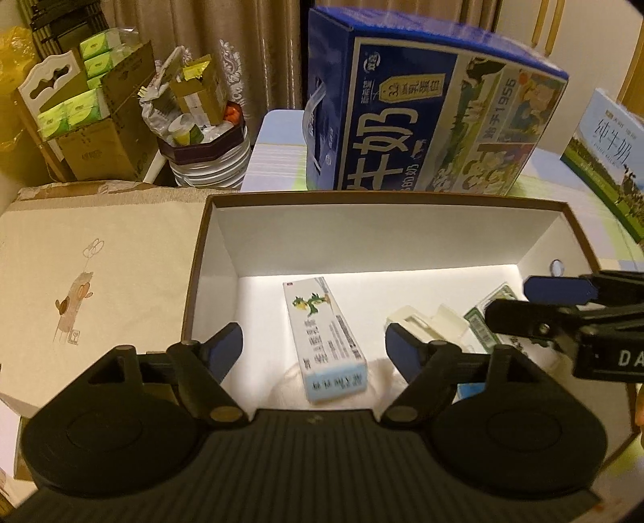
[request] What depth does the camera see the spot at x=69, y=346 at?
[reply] Roughly 49.0 cm.
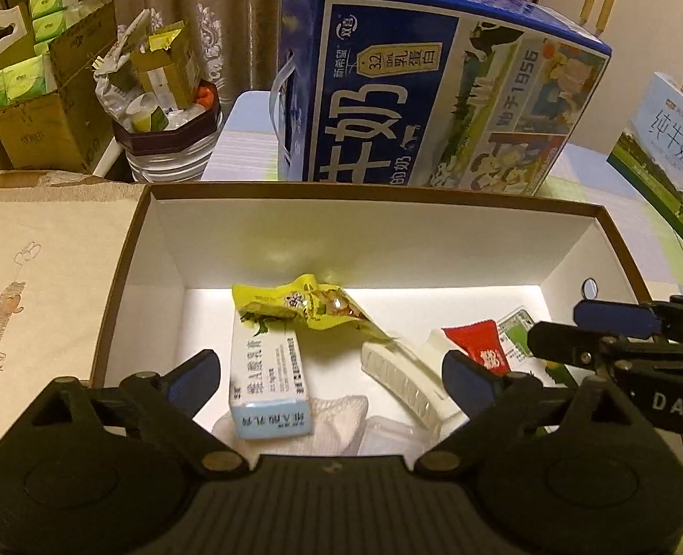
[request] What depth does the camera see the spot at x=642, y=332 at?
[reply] Roughly 14.8 cm.
